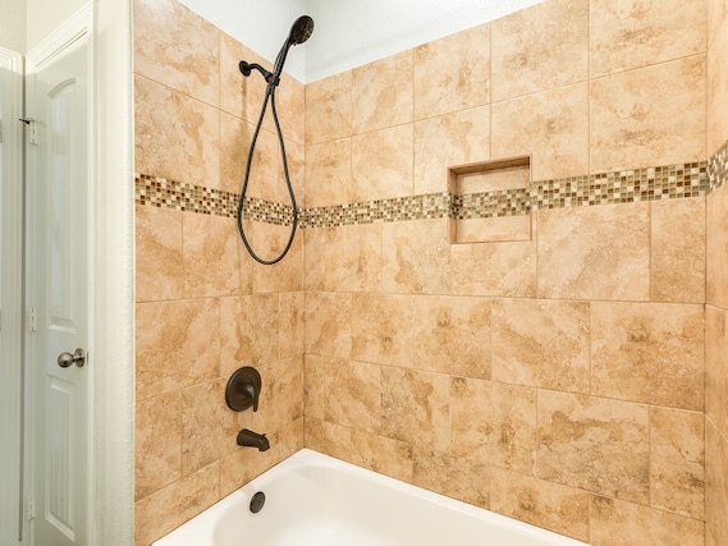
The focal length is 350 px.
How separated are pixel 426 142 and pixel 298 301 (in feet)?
3.08

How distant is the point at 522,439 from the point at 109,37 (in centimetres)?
192

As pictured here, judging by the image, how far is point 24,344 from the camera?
1.51 m

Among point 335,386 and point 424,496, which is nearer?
point 424,496

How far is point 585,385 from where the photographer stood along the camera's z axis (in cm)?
114

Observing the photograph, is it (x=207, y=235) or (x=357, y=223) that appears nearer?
(x=207, y=235)

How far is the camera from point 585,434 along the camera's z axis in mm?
1141

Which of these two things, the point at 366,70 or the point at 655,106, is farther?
the point at 366,70

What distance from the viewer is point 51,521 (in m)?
1.45

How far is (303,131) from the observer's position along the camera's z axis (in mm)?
1769

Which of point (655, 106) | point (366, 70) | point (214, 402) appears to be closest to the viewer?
point (655, 106)

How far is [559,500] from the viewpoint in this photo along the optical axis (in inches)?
46.5

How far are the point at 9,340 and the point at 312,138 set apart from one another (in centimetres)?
154

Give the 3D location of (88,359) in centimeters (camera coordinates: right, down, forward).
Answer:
(-92, 29, 118)

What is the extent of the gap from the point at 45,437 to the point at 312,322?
1186 millimetres

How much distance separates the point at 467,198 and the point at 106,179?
50.1 inches

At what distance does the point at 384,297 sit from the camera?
1535mm

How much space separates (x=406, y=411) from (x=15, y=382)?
5.36 feet

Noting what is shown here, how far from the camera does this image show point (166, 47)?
117cm

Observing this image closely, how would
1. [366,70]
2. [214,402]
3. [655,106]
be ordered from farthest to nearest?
1. [366,70]
2. [214,402]
3. [655,106]

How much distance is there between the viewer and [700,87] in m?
1.00

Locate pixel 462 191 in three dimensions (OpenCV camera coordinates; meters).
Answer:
(0.40, -0.33, 1.42)

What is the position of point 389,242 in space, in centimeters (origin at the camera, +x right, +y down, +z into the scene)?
(11, -13, 152)
